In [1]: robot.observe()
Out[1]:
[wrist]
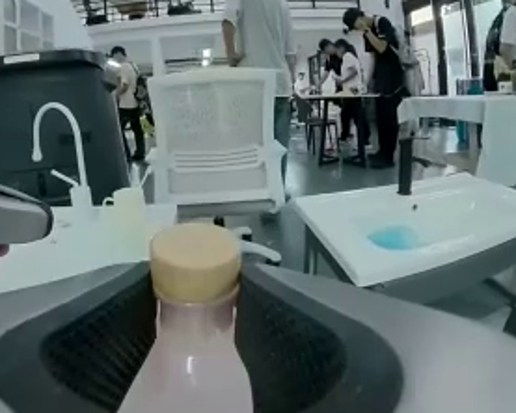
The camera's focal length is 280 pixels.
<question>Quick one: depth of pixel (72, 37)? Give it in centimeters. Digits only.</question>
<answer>269.1</answer>
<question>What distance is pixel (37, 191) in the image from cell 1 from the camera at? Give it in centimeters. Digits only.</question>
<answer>83.3</answer>
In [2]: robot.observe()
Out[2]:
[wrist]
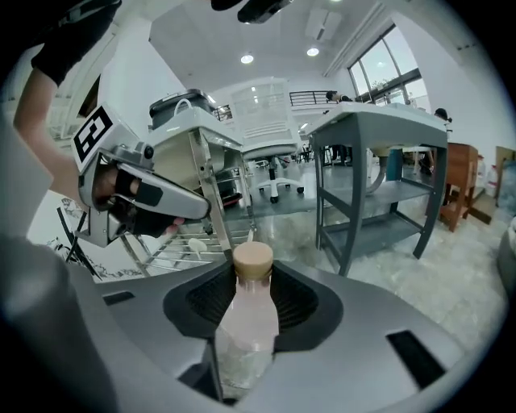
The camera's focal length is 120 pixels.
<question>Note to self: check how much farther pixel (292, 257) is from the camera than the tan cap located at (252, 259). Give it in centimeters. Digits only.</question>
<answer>67.9</answer>
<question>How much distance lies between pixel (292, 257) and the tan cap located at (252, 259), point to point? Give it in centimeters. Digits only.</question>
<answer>79.6</answer>
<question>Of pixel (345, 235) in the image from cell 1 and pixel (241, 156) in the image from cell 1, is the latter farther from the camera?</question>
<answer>yes</answer>
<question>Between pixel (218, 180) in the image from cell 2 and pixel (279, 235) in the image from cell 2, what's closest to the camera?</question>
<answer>pixel (279, 235) in the image from cell 2</answer>
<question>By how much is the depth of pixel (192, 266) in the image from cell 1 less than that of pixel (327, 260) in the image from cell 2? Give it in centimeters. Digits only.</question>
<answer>57.1</answer>
